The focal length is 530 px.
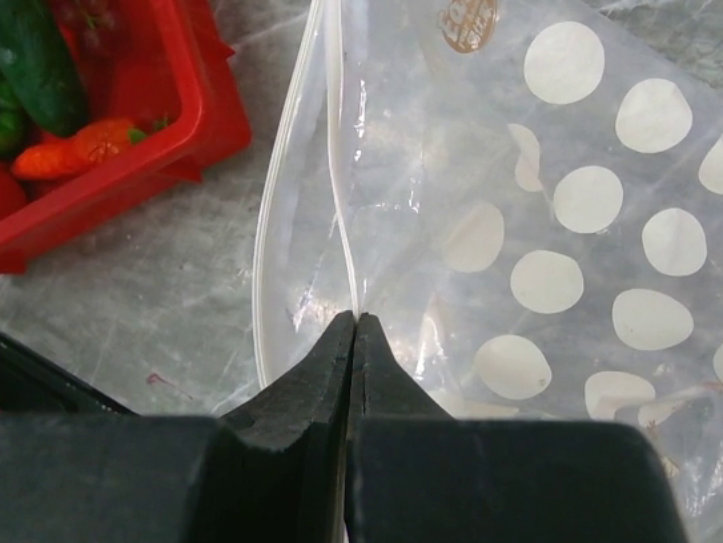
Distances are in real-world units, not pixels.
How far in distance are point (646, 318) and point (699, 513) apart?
0.100 m

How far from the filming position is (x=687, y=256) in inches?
10.78

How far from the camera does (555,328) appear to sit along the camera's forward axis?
0.293 metres

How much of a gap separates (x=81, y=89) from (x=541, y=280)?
1.092 ft

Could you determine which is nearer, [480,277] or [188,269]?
[480,277]

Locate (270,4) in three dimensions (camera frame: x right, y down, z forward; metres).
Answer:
(-0.059, -0.175, 0.339)

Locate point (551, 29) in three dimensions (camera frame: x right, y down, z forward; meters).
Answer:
(0.106, -0.135, 0.285)

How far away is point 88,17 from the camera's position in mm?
358

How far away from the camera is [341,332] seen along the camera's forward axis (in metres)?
0.127

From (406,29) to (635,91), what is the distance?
0.447 ft

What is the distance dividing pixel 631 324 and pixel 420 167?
148 millimetres

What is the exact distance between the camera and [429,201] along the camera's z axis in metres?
0.308

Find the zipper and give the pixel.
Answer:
(332, 145)

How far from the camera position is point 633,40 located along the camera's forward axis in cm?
26.6

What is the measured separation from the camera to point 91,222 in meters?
0.373

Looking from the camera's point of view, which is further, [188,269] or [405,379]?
[188,269]

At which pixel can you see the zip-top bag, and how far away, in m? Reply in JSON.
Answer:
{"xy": [579, 198], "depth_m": 0.288}

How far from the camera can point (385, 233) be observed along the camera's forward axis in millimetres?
313

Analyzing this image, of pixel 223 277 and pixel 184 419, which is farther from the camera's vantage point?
pixel 223 277
